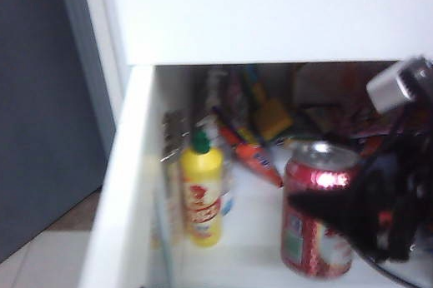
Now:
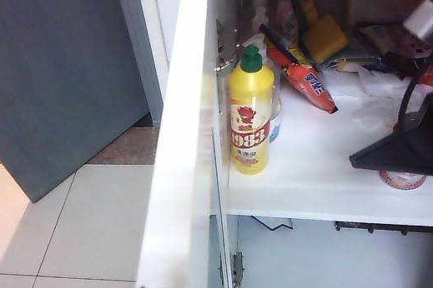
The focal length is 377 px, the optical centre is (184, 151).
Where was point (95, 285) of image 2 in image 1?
out of view
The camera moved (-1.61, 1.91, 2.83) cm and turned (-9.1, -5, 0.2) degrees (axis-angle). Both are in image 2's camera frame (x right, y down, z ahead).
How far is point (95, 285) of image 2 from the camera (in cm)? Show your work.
Match in image 1: out of view, so can't triangulate
Estimated depth ≈ 114.9 cm
